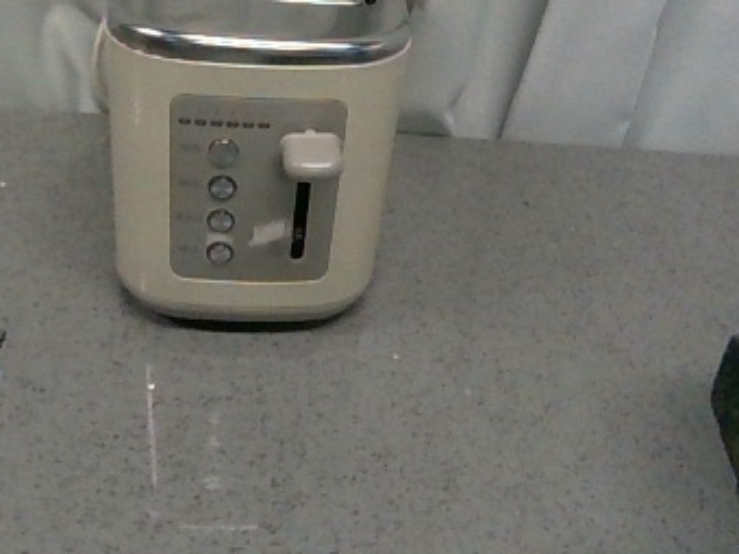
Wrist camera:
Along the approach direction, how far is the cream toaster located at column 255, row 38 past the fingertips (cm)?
30.2 cm.
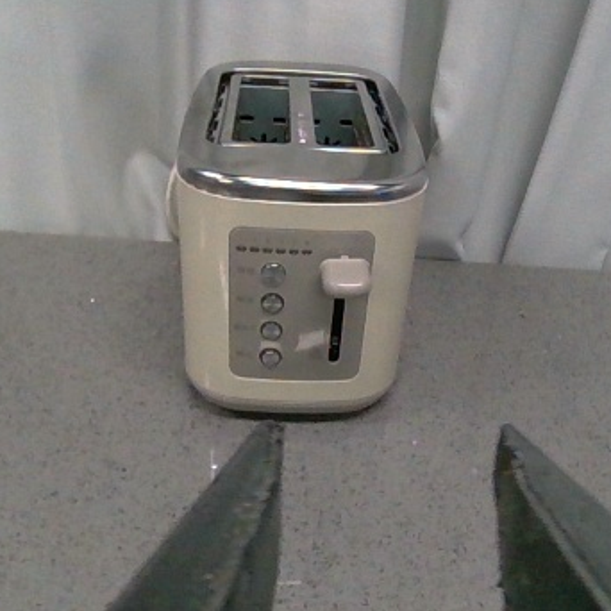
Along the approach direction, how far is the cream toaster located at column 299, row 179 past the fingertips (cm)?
30.2 cm.
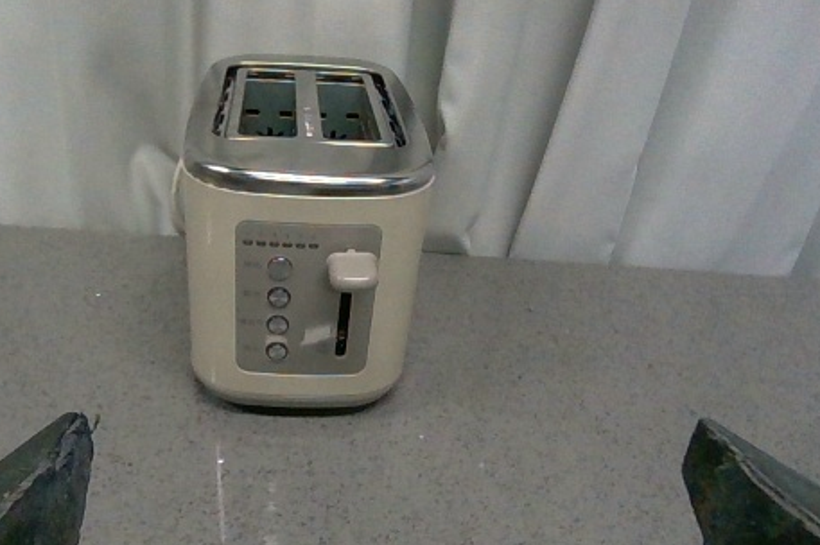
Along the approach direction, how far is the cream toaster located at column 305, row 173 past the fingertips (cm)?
30.3 cm.
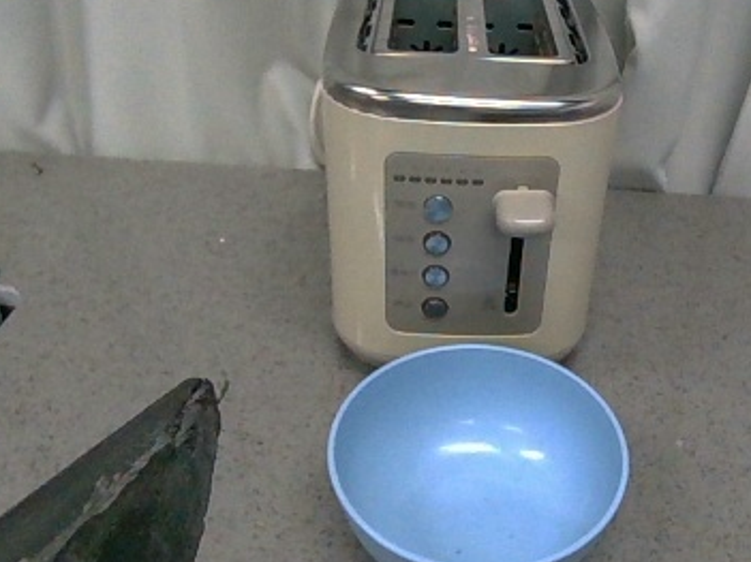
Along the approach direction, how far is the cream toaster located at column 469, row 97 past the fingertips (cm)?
30.2 cm.
